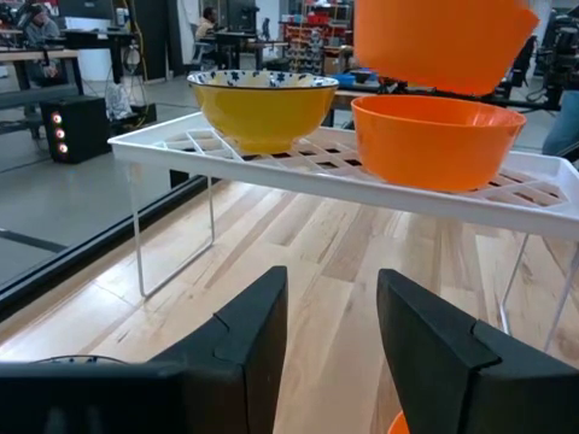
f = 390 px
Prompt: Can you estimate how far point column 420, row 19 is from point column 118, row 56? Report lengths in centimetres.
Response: 368.9 centimetres.

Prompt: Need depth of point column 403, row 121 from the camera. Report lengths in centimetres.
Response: 23.3 centimetres.

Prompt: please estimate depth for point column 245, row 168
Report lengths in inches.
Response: 10.9 inches.

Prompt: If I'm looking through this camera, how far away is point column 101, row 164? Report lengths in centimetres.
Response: 328.0 centimetres.

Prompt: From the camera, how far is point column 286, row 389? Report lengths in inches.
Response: 11.3 inches.

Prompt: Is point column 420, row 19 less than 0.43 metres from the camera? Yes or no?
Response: Yes.

